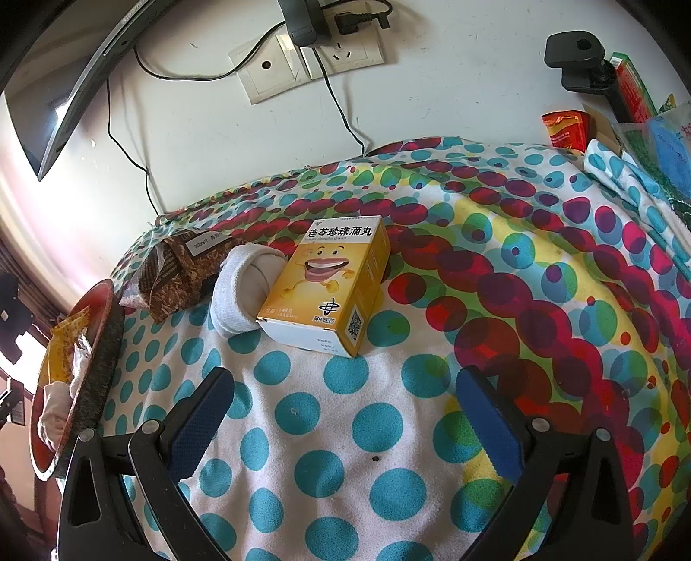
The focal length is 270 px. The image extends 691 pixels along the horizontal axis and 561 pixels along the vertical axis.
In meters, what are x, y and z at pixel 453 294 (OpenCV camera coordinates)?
(0.062, 0.000, 0.144)

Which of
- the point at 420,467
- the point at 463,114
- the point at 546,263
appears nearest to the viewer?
the point at 420,467

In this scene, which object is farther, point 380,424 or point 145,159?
point 145,159

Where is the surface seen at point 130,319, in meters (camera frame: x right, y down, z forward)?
(-0.260, 0.032, 0.245)

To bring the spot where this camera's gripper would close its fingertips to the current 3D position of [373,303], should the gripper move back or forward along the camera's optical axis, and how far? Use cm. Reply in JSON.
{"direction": "forward", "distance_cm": 2.3}

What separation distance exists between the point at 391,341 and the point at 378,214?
12.0 cm

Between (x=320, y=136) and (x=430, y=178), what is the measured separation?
6.57 inches

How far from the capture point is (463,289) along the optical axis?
0.143 meters

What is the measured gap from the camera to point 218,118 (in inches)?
10.77

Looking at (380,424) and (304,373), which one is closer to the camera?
(380,424)

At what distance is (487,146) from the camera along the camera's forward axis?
24.8 centimetres

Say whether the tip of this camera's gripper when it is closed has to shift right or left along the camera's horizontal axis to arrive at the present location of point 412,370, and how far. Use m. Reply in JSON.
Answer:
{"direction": "right", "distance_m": 0.032}

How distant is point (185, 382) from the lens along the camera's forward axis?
161 mm

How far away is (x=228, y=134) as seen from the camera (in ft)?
0.966

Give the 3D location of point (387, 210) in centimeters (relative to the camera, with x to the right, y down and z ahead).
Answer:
(3.6, -7.0, 21.5)

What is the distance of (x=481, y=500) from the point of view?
0.073 meters

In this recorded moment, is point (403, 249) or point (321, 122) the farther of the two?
point (321, 122)

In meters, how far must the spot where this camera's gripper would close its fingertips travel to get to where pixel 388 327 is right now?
0.032

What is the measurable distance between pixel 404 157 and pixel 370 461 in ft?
0.952

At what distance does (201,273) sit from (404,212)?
0.567 feet

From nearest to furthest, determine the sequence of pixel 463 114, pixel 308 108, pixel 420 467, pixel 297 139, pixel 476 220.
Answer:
pixel 420 467 → pixel 476 220 → pixel 463 114 → pixel 308 108 → pixel 297 139

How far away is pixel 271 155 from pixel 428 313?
0.305 metres

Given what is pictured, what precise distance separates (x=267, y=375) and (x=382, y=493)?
0.301 ft

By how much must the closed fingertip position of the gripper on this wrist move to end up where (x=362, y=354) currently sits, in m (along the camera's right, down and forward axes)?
(0.008, -0.004, 0.009)

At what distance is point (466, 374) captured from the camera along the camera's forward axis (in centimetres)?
9.7

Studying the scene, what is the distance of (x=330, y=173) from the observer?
11.74 inches

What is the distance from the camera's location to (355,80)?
22.7cm
